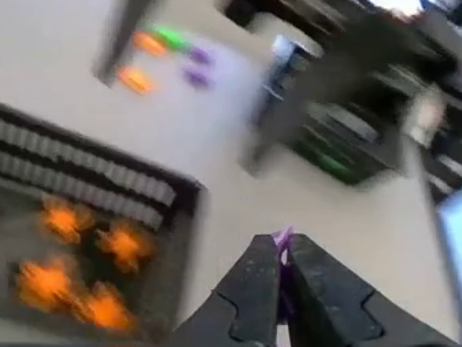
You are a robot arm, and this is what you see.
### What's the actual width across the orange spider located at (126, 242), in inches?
Roughly 1.1 in.

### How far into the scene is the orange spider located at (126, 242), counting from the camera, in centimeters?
Somewhere near 29.4 cm.

